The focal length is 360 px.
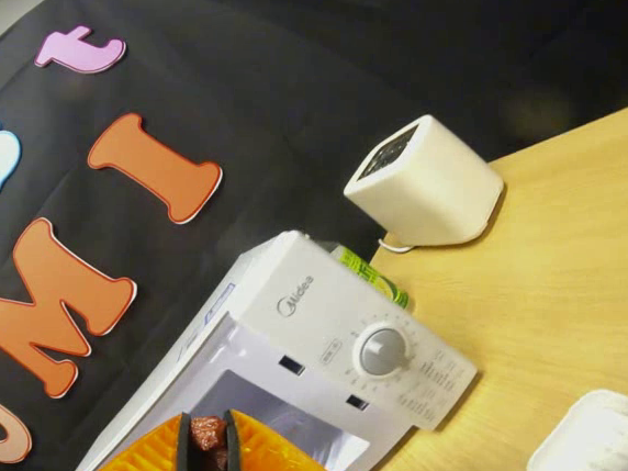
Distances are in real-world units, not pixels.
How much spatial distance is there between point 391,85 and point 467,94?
0.205 metres

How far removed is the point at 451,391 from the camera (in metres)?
0.281

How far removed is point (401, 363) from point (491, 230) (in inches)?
11.60

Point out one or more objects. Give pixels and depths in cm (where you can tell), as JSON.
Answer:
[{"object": "microwave", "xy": [333, 338], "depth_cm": 24.2}, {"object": "food", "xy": [208, 441], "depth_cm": 10.2}, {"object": "white box", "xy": [425, 183], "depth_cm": 42.1}, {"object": "white tray", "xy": [601, 447]}]

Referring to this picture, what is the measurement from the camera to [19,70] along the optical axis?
62.6 centimetres

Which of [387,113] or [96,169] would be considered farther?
[387,113]

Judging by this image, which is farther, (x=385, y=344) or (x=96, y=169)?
(x=96, y=169)

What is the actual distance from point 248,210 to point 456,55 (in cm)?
64.8

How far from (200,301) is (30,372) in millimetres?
455

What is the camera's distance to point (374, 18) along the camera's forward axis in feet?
2.252

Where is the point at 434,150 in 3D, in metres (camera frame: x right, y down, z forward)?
(0.158, -0.119, 0.418)

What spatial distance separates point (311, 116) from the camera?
791 mm

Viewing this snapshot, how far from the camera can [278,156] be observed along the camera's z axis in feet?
2.496

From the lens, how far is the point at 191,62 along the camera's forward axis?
743 millimetres

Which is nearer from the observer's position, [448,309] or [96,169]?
[448,309]

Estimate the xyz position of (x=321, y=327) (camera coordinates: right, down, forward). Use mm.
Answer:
(7, 72, 240)

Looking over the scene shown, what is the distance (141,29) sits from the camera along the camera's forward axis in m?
0.722

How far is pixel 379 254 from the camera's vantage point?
2.503 ft
